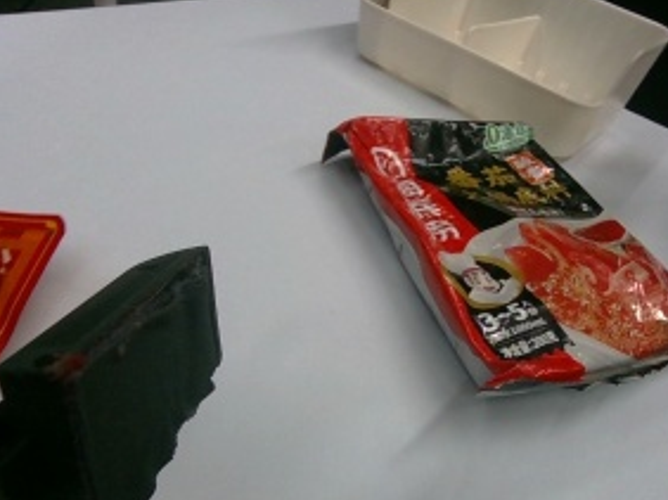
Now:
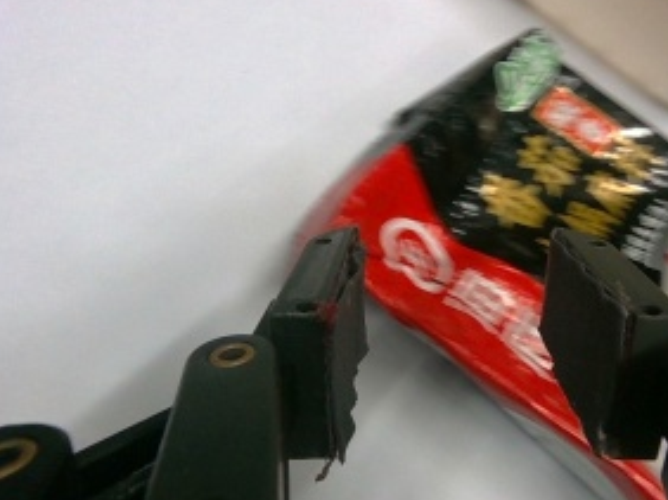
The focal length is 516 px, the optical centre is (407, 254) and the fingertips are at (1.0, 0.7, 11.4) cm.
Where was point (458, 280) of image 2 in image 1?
[402, 179]
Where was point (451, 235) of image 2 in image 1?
[410, 167]
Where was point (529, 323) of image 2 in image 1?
[426, 204]
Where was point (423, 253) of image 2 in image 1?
[388, 163]
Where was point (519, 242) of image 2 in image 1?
[450, 188]
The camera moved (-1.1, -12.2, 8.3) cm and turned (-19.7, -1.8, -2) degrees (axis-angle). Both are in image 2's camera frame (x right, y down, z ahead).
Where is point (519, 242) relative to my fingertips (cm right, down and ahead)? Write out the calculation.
In image 1: (450, 188)
Lens distortion: small
Without the rotation = (450, 188) rotated by (19.7, 1.8, 2) degrees = (478, -7)
Parallax in y = -7 − 242 = -249 px
Pixels from centre = -7 − 254 = -261 px
Depth = (focal length × move down − pixels from centre × move ahead) ÷ parallax = (516 × (-12.2) − (-261) × 8.3) ÷ (-249) = (-6295.2 − (-2166.3)) ÷ (-249) = -4128.9 ÷ (-249) = 16.6 cm
Right of the camera = (x − centre x) × depth ÷ focal length = (519 − 407) × 16.6 ÷ 516 = 3.6 cm
Down from the camera = (y − centre y) × depth ÷ focal length = (242 − 254) × 16.6 ÷ 516 = -0.4 cm
Offset = (right, down, depth) − fingertips = (3.6, -0.4, 16.6) − (1.0, 0.7, 11.4) = (2.6, -1.1, 5.2) cm
Is that point where the fingertips would close? no
